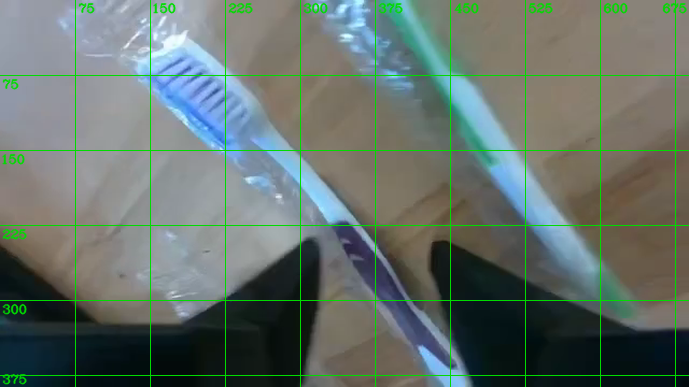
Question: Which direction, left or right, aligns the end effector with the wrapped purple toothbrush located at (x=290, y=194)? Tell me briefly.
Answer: From what I can see, left.

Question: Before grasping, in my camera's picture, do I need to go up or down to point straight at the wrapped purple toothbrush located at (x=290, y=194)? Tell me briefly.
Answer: Up from the camera's view.

